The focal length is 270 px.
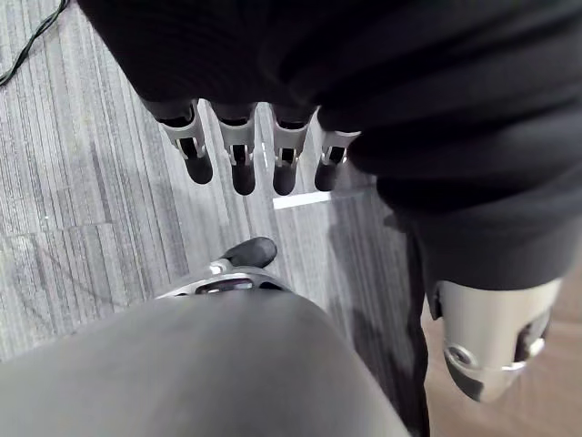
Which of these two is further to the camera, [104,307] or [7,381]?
[104,307]

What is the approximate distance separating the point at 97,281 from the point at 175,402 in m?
0.567

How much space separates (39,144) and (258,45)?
660 millimetres

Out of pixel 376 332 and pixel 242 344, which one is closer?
pixel 242 344

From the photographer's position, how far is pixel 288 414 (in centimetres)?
7.4

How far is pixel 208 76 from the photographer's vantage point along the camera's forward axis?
75 mm

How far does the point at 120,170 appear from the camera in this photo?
0.531m

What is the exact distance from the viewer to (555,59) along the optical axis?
4.2 cm

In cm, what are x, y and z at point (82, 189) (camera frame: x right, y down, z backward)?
(-40.8, -7.0, -51.9)

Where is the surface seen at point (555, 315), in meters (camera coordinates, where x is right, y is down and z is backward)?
(0.307, 0.106, -0.327)

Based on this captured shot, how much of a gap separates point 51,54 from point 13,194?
271 mm

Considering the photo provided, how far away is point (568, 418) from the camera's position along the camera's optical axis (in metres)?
0.331

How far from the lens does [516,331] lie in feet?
0.220

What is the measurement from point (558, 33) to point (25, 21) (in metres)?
0.800

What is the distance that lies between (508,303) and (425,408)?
0.708 m

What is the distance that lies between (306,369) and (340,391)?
0.042 ft

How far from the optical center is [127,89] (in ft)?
1.759

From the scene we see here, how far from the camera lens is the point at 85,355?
0.312 feet

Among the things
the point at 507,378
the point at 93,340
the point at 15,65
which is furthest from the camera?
the point at 15,65

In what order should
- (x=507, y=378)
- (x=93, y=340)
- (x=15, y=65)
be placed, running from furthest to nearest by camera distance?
(x=15, y=65)
(x=93, y=340)
(x=507, y=378)

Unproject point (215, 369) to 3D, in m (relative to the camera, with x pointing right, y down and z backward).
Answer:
(-0.026, 0.045, -0.087)

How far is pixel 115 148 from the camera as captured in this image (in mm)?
530
